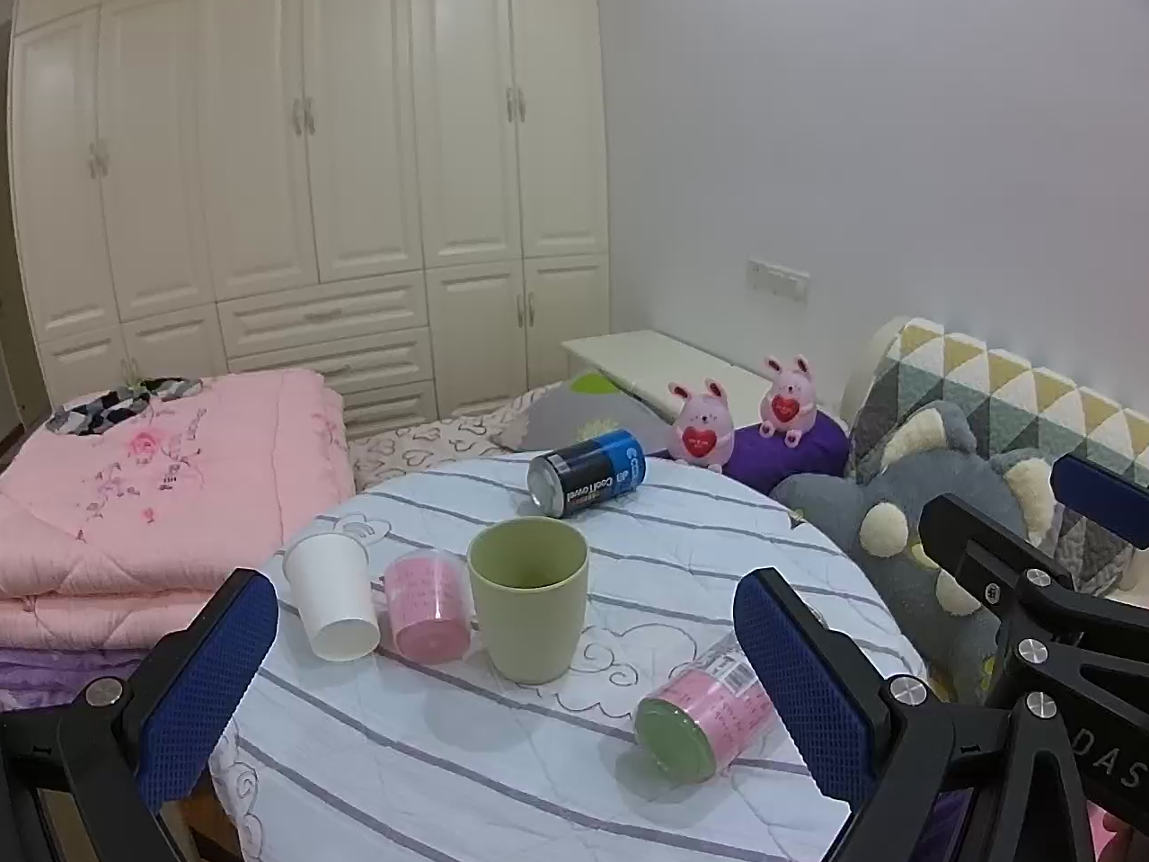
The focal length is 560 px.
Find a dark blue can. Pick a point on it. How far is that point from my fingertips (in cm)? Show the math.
Where the fingertips would meet: at (501, 558), depth: about 13.1 cm
Dark blue can: at (601, 468), depth: about 53.9 cm
Forward = object depth - fingertip depth = 53.9 - 13.1 = 40.8 cm
Right of the fingertips: about 9.7 cm
Down from the fingertips: about 1.9 cm
Distance = sqrt(forward^2 + right^2 + down^2) = sqrt(40.8^2 + 9.7^2 + 1.9^2) = 42.0 cm
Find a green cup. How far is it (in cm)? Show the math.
Position in the image: (531, 562)
Edges: (473, 600), (586, 600)
Span in the image = 586 - 473 = 113 px
Physical span: about 6.9 cm
Depth = focal length * physical span / span in the image = 560 * 6.9 / 113 = 34.2 cm
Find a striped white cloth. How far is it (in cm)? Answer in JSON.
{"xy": [441, 826], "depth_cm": 24.8}
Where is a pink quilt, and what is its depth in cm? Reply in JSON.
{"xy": [101, 542], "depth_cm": 73.0}
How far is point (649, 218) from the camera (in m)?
1.926
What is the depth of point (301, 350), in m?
1.944
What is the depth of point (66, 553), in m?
0.693
